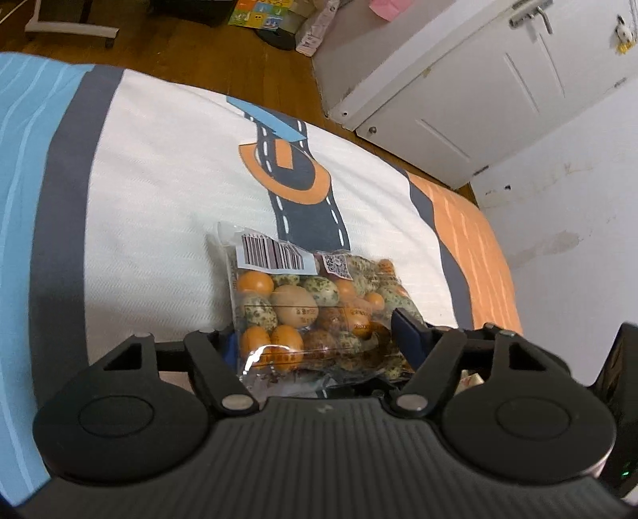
The 3D distance between point (532, 164) and point (319, 84) comes to 46.9 inches.
The camera is separated from point (483, 160) by 55.1 inches.
The camera sees point (319, 84) at a depth of 46.4 inches.
The image puts point (508, 99) at a depth of 39.3 inches.
Relative to the camera, point (404, 175) is deeper than point (242, 190) by 6.0 inches.
Point (532, 164) lies at roughly 50.3 inches from the camera.
